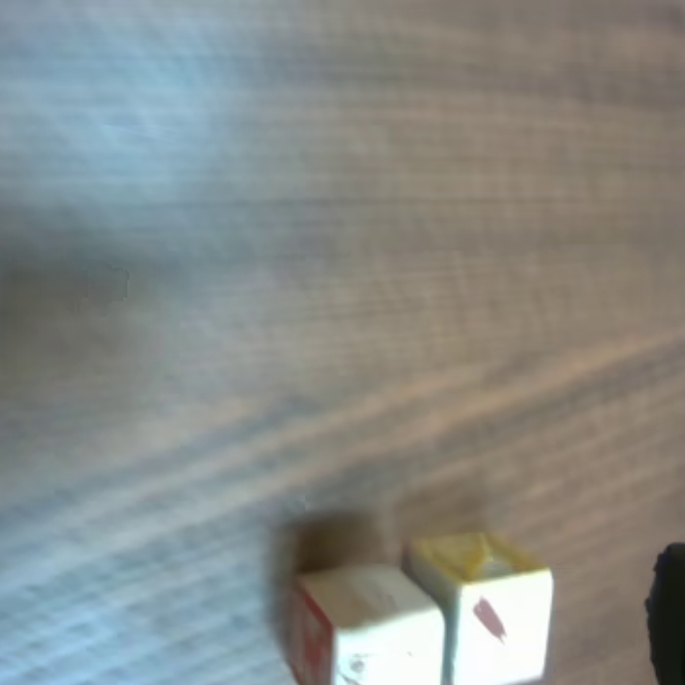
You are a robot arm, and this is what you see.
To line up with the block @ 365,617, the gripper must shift right.
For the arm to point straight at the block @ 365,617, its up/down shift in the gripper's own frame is 0.06 m down.
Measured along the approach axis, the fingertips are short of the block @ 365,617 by 0.04 m.
